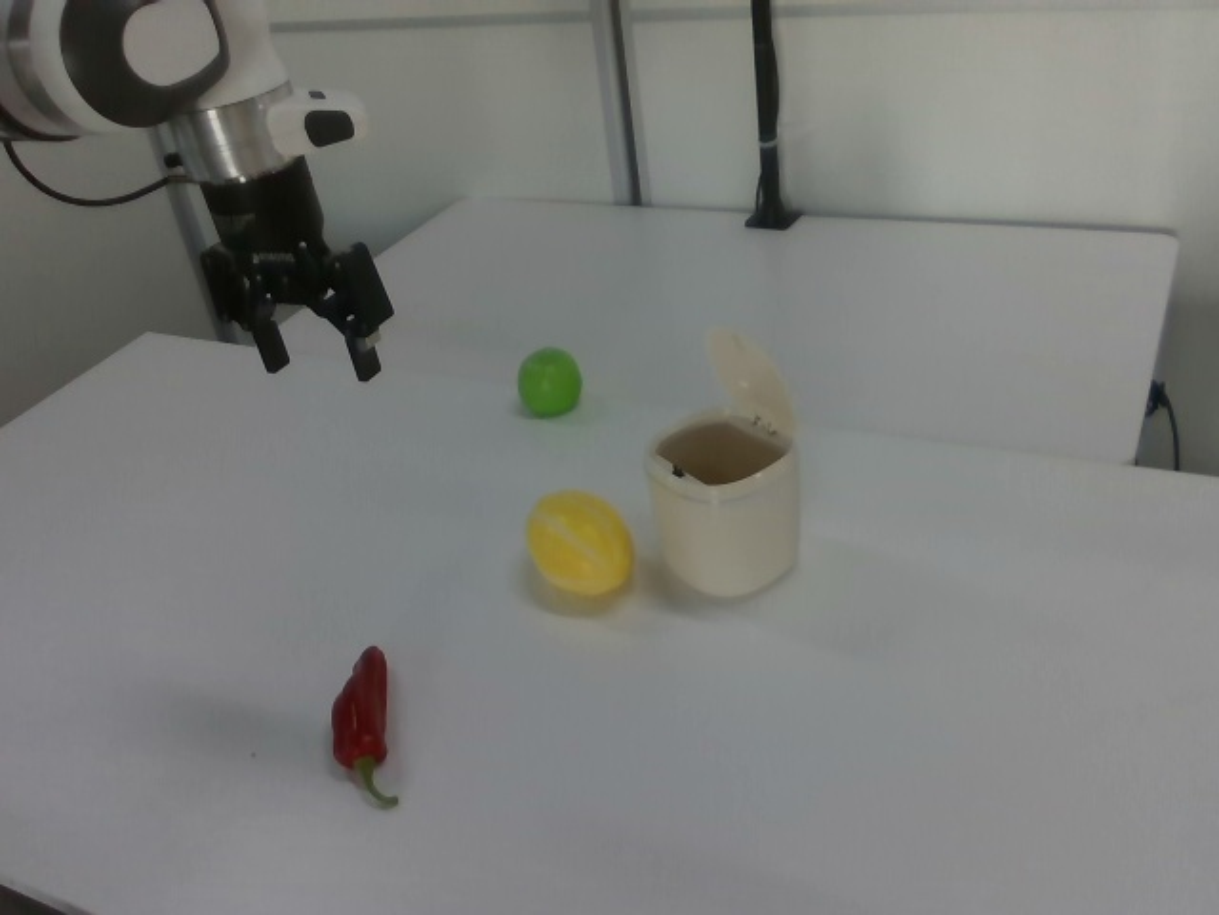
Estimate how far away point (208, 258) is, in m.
0.866
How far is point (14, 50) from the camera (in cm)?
65.7
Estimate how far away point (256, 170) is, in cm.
78.6
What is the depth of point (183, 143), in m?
0.767
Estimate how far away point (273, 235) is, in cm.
80.2
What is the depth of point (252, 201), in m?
0.787
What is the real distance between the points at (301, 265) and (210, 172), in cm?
9.0
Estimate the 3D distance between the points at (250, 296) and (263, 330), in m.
0.042
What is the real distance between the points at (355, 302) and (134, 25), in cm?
23.3
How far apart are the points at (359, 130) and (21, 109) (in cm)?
20.8
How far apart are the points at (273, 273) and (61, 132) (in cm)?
17.9
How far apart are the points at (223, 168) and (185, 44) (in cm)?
9.9
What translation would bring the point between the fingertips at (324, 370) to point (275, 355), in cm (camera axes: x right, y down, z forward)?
-4.2, -1.3, 1.2
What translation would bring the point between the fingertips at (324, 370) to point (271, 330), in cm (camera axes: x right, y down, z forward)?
-4.3, -3.2, 0.6
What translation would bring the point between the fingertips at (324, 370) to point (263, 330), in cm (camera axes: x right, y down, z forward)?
-4.7, -3.1, -0.2
